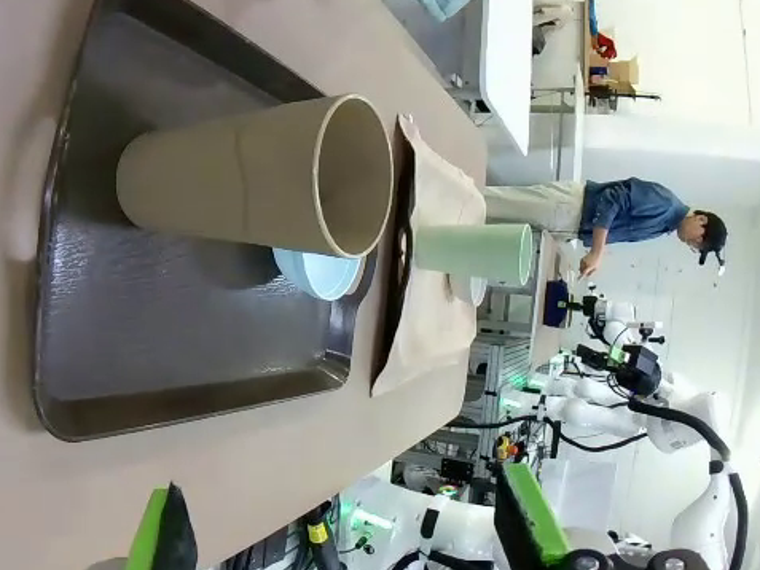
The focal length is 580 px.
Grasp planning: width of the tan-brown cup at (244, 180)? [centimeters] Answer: 7 cm.
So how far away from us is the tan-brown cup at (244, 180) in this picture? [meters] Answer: 0.28 m.
